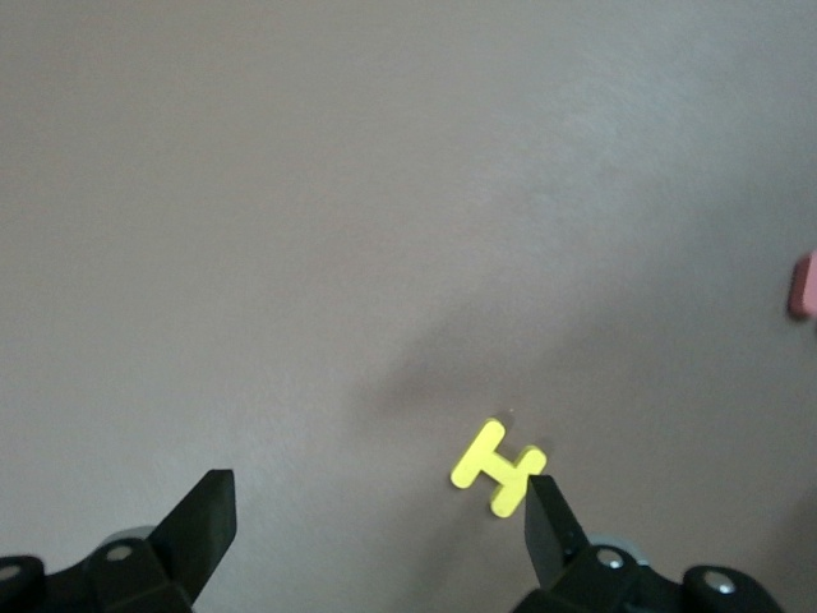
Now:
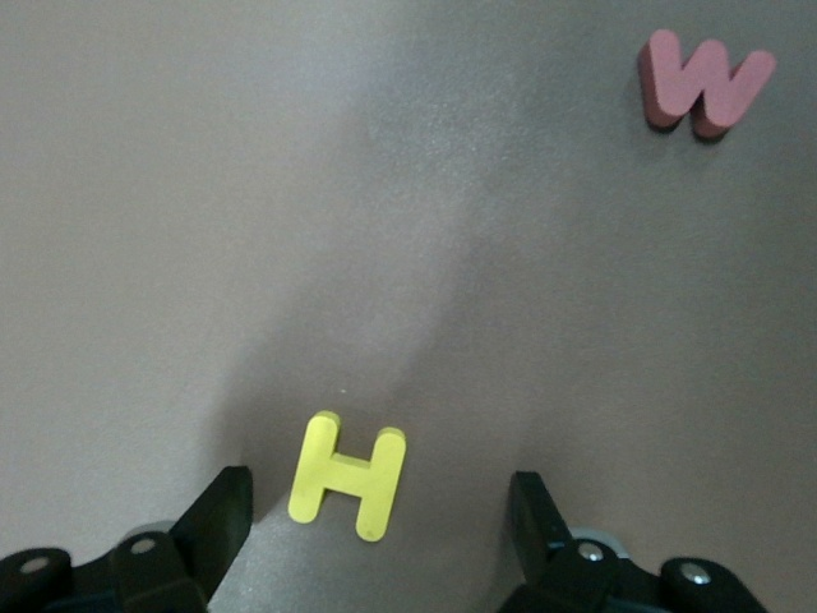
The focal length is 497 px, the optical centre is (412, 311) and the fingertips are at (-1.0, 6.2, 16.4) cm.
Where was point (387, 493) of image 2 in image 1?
[521, 489]
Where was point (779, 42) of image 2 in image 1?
out of view
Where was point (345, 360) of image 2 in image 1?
[514, 387]
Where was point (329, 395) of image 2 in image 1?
[501, 408]
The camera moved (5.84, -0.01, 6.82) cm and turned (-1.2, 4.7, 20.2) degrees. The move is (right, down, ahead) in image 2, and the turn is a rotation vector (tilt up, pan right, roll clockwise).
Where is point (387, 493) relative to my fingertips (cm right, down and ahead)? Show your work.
In image 1: (521, 489)
Lens distortion: small
Without the rotation = (521, 489) rotated by (1.2, -4.7, -20.2) degrees = (530, 434)
Shift in x = 530 - 387 = 143 px
Pixels from centre = 530 - 412 = 118 px
Depth = (focal length · move right - pixels from centre · move ahead) / shift = (497 · 5.84 - 118 · 6.82) / 143 = (2902.48 - 804.76) / 143 = 2097.72 / 143 = 14.7 cm
Right of the camera = (x - centre x) · depth / focal length = (387 - 412) · 14.7 / 497 = -0.7 cm
Down from the camera = (y - centre y) · depth / focal length = (493 - 311) · 14.7 / 497 = 5.4 cm
Offset = (right, down, depth) - fingertips = (-0.7, 5.4, 14.7) - (-1.0, 6.2, 16.4) = (0.3, -0.8, -1.7) cm
Between the fingers? yes
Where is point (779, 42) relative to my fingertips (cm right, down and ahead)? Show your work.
In image 1: out of view, so can't triangulate
Estimated depth ≈ 14.7 cm
Right of the camera ≈ 11.0 cm
Down from the camera ≈ -8.0 cm
Offset = (right, down, depth) - fingertips = (11.0, -8.0, 14.7) - (-1.0, 6.2, 16.4) = (12.0, -14.2, -1.7) cm
Between the fingers? no
